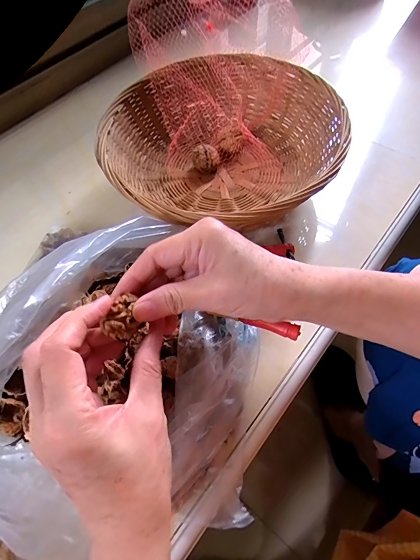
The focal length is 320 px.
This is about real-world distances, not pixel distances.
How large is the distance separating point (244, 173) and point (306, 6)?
2.040ft

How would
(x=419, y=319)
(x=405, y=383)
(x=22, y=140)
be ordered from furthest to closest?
(x=22, y=140) → (x=405, y=383) → (x=419, y=319)

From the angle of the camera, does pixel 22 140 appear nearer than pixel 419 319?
No

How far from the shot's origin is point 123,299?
0.21m

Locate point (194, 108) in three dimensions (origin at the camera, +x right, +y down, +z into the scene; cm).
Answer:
(-2.1, -23.1, 43.5)

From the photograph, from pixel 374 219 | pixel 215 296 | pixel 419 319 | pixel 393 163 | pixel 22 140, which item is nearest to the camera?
pixel 215 296

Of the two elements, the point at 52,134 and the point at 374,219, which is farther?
the point at 52,134

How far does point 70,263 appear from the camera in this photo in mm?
215

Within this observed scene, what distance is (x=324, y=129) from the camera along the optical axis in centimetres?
37.9

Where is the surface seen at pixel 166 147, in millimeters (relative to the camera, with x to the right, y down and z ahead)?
(-59, -179, 435)

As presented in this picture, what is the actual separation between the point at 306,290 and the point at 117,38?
509 millimetres

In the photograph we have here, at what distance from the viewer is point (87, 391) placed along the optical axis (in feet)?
0.55

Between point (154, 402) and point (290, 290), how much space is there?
0.11 m

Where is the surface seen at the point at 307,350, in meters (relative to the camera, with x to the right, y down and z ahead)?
(0.089, 0.065, 0.296)

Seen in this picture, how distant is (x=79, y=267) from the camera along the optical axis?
220 mm

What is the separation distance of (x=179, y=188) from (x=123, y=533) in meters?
0.34

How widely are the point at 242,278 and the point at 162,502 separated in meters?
0.13

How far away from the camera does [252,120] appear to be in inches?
17.74

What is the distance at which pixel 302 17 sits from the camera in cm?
76.8

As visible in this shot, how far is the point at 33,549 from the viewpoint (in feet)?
0.61

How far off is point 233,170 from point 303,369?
25.6 centimetres

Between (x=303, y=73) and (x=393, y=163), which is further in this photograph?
(x=393, y=163)

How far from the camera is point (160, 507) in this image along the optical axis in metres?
0.17
